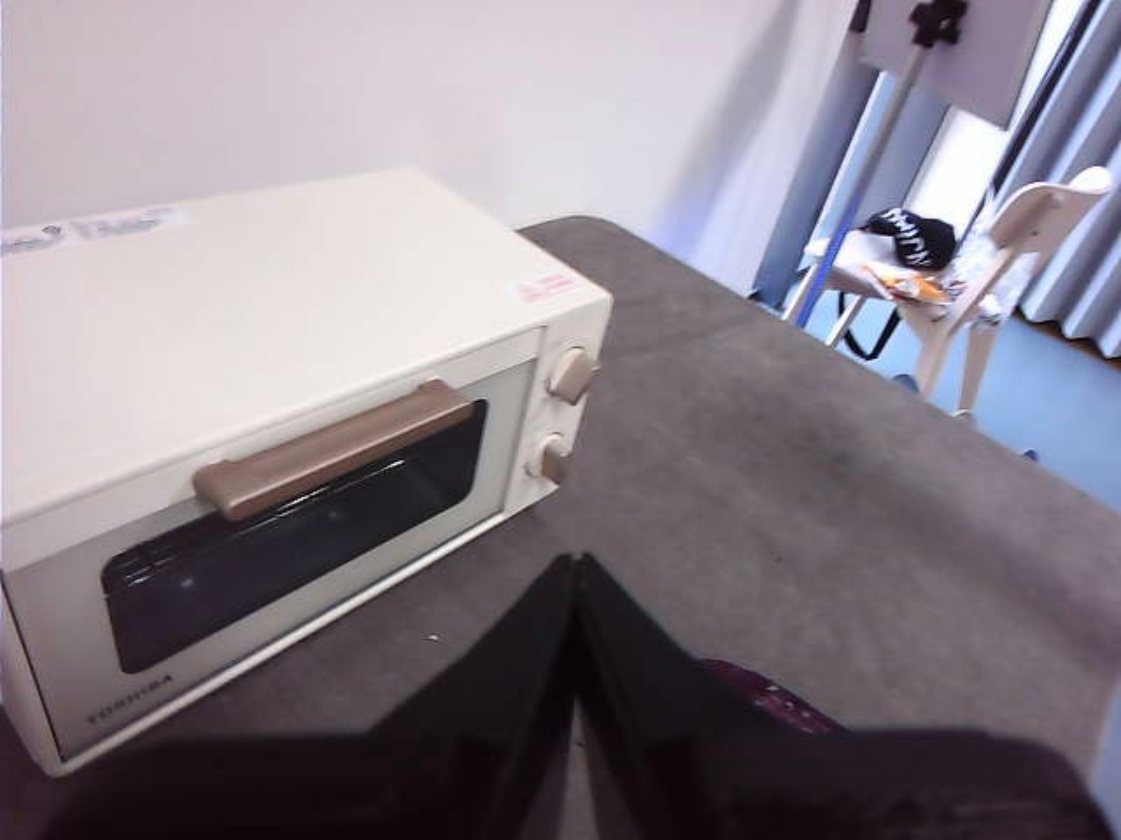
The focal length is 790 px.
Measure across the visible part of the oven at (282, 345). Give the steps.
True size ≈ 27.6 cm
Edges: (259, 191), (326, 625)
Size in the image = √((326 − 259)² + (625 − 191)²) = 439 px
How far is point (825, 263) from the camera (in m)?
1.33
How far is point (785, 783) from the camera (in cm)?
5.2
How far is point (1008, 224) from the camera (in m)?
1.67
